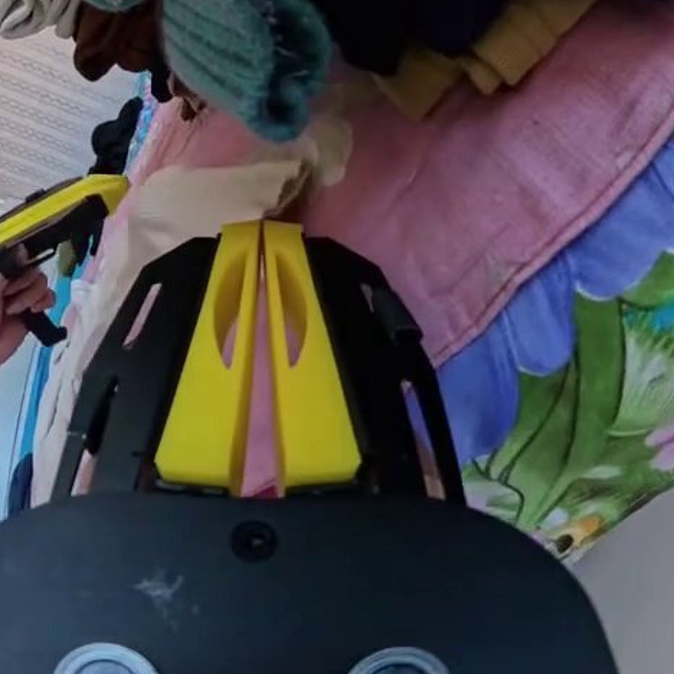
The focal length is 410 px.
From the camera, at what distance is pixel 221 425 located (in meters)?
0.070

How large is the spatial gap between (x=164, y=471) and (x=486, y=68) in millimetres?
139

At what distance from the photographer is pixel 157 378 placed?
7.2cm

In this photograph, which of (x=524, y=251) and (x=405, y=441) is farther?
(x=524, y=251)

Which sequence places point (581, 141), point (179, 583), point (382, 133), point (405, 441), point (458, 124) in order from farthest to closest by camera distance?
point (382, 133) > point (458, 124) > point (581, 141) > point (405, 441) > point (179, 583)

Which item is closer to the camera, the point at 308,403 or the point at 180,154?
the point at 308,403

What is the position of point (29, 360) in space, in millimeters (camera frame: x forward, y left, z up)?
(1485, 1334, -187)

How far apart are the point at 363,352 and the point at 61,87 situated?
2204 mm

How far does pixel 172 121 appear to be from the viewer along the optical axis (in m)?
0.535

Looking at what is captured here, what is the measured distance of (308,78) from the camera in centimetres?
9.7

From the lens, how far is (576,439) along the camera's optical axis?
0.460 feet

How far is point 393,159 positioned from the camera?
0.159 metres

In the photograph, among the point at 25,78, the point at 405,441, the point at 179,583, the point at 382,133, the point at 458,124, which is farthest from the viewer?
the point at 25,78

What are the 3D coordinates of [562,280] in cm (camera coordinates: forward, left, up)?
(11.9, -7.1, 1.4)

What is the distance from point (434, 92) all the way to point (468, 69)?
0.95 inches

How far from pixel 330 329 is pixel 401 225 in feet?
0.274

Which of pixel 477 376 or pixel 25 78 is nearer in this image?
pixel 477 376

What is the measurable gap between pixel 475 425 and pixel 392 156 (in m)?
0.111

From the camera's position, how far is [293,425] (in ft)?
0.236

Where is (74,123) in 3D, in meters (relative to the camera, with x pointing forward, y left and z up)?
(1.577, 1.346, 1.050)

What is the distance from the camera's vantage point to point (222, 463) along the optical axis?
65 millimetres

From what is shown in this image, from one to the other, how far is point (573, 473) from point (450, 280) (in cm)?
9.6

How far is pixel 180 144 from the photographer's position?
0.470 m
